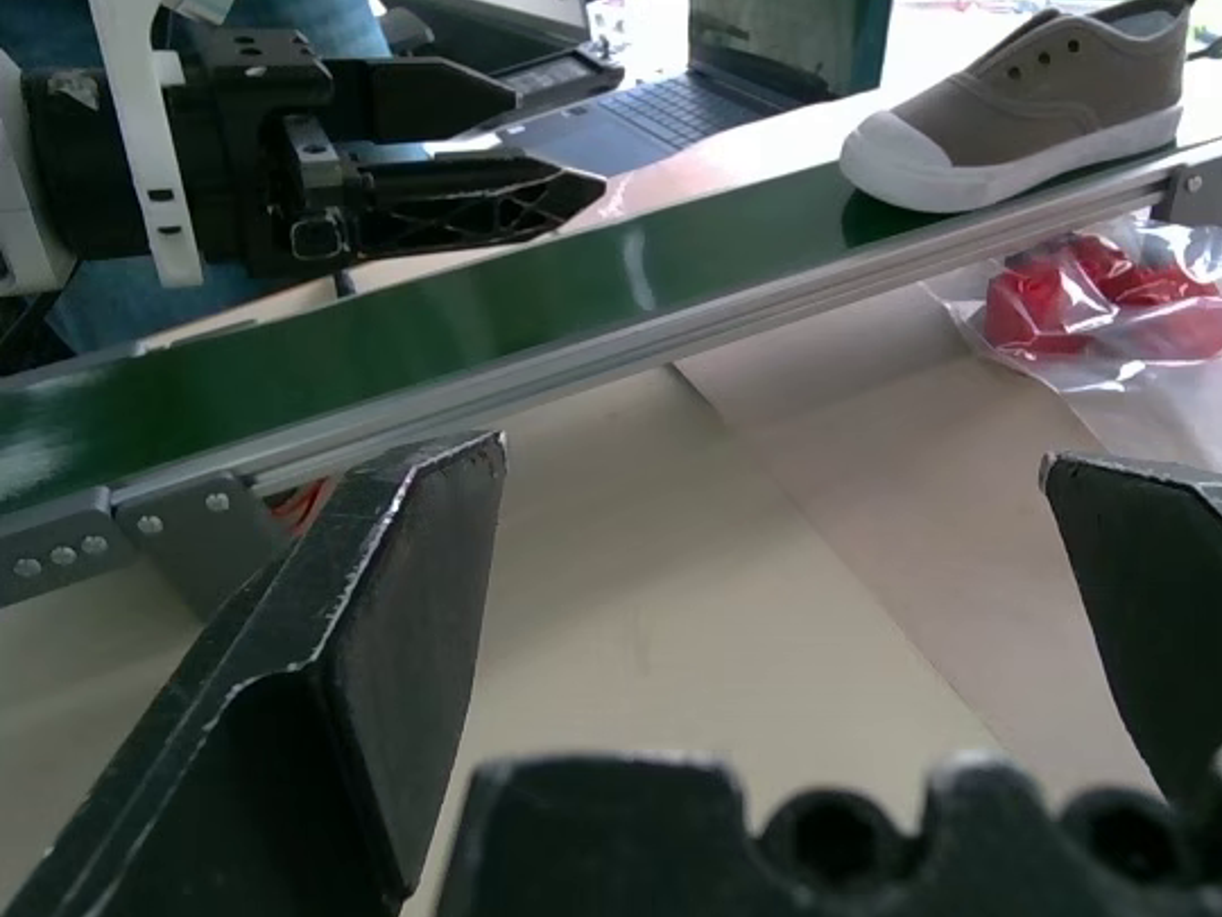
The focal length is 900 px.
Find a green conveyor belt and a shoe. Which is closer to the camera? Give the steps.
Green conveyor belt: at (87, 429), depth ≈ 31.0 cm
Shoe: at (1073, 93), depth ≈ 36.8 cm
Compare the depths: 31.0 < 36.8
Closer: green conveyor belt
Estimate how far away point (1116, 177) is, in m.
0.393
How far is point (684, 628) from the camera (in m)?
0.308
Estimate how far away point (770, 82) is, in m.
0.867
